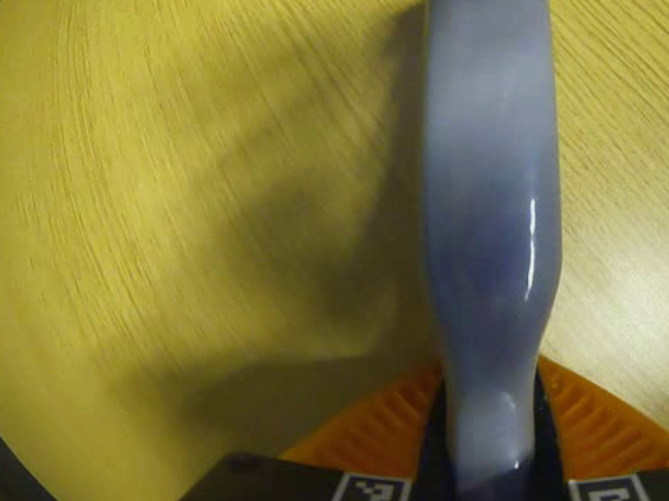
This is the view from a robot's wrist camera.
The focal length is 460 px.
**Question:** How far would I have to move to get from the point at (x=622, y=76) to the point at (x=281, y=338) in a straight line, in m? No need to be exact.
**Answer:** approx. 0.15 meters

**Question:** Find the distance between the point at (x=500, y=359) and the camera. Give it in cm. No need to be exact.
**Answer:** approx. 9 centimeters

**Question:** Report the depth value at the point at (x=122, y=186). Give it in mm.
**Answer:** approx. 168 millimeters

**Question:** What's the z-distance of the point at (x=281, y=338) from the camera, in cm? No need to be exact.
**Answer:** approx. 15 centimeters

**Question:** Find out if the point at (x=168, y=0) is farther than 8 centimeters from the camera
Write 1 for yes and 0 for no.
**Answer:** 1

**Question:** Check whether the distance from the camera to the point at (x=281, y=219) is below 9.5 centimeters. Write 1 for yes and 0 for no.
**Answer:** 0

